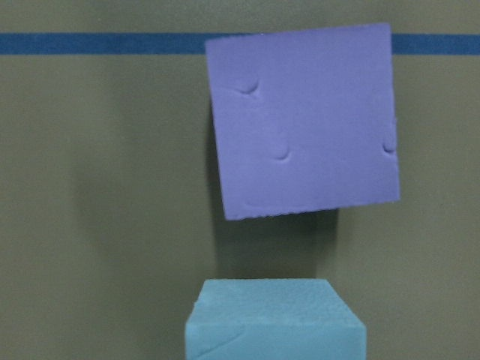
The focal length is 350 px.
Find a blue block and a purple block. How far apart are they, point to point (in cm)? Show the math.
Blue block: pixel (274, 319), depth ≈ 11.4 cm
Purple block: pixel (304, 120), depth ≈ 11.6 cm
Difference in the image plane ≈ 6.7 cm
Depth difference = 11.6 - 11.4 = 0.2 cm
Total distance = √(difference in the image plane² + depth difference²) = √(6.7² + 0.2²) = 6.7 cm
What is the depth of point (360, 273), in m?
0.188
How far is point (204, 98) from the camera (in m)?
0.171
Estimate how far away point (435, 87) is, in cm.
17.7
